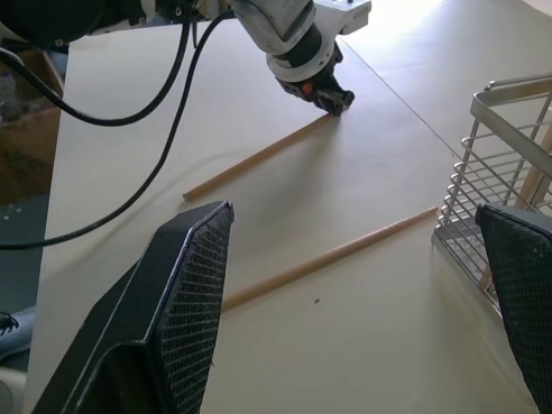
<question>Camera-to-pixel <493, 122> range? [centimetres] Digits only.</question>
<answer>25.6</answer>
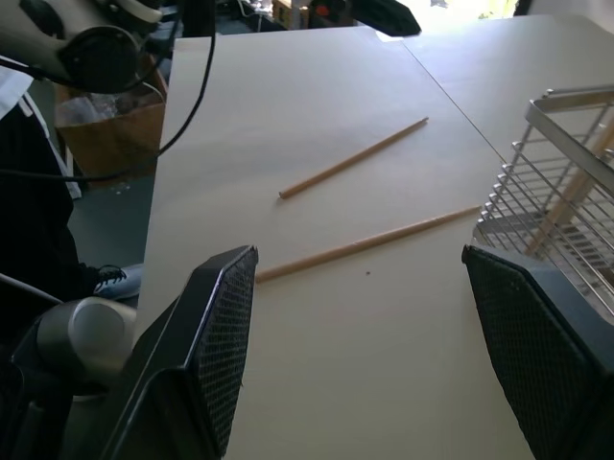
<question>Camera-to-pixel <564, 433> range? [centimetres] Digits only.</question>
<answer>6.2</answer>
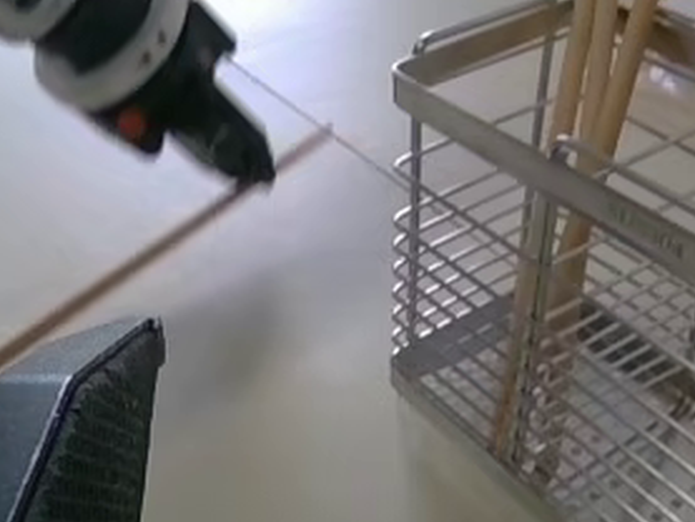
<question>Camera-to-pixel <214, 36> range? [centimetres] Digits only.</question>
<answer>40.0</answer>
